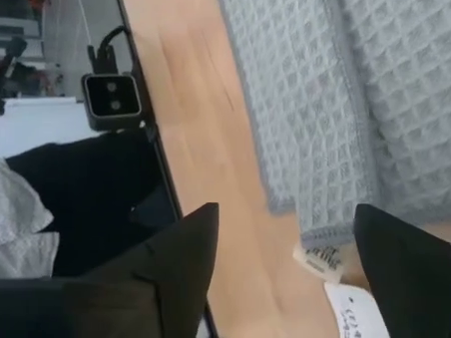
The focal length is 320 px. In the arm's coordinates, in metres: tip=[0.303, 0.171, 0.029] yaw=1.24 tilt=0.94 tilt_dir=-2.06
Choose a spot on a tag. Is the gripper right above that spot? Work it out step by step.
Tag: at (322, 261)
Spot straight below the gripper: (360, 194)
Gap right in the picture ≈ -0.019 m
Gap up in the picture ≈ -0.040 m
Picture right, in the arm's axes = (cos(yaw), sin(yaw)) = (cos(1.24), sin(1.24)) = (0.325, 0.946)
Picture up, in the arm's axes = (-sin(yaw), cos(yaw)) = (-0.946, 0.325)
Move = gap right × picture right + gap up × picture up = -0.019 × (0.325, 0.946) + (-0.040) × (-0.946, 0.325) = (0.032, -0.031) m
Target = tip + move = (0.303, 0.171) + (0.032, -0.031) = (0.335, 0.140) m
Distance to move = √(0.032² + (-0.031)²) = 0.045 m
Lined up (within 0.02 m)? 0.045 ≥ 0.02, so no
